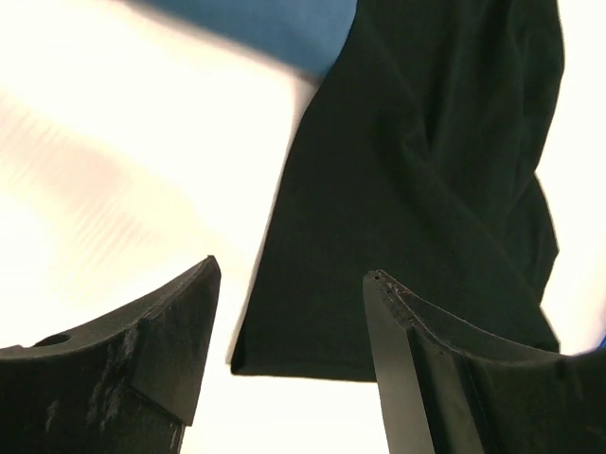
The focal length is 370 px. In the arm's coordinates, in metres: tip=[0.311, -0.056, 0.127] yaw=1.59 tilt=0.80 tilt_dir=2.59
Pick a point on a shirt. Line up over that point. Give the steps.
Shirt: at (417, 189)
Spot straight below the gripper: (214, 228)
Error right in the picture ≈ 0.158 m
Error up in the picture ≈ 0.017 m
Picture right, in the arm's axes = (cos(yaw), sin(yaw)) = (cos(1.59), sin(1.59)) = (-0.019, 1.000)
Picture up, in the arm's axes = (-sin(yaw), cos(yaw)) = (-1.000, -0.019)
Move = error right × picture right + error up × picture up = 0.158 × (-0.019, 1.000) + 0.017 × (-1.000, -0.019) = (-0.020, 0.158) m
New position = tip + move = (0.311, -0.056) + (-0.020, 0.158) = (0.291, 0.102) m
Length of the move = √((-0.020)² + 0.158²) = 0.159 m
Lined up already (within 0.02 m)? 0.159 ≥ 0.02, so no
